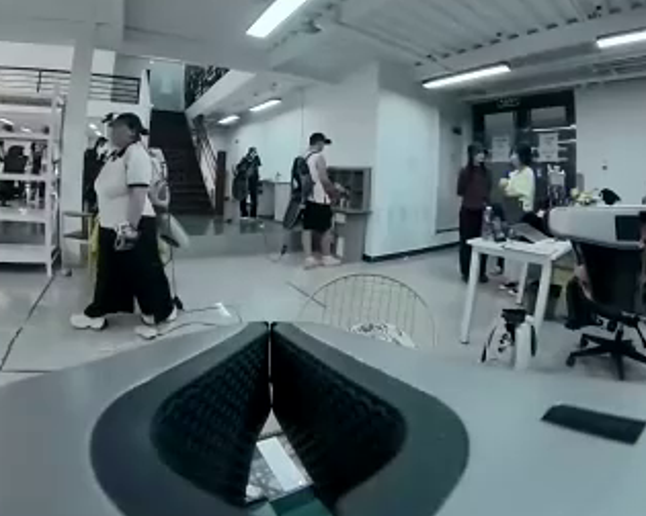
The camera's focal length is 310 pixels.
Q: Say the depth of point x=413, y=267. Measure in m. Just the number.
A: 4.11
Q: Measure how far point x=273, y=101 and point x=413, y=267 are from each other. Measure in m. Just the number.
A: 3.56
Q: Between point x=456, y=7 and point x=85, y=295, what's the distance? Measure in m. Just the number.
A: 4.31
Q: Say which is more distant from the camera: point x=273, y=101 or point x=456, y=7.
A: point x=273, y=101
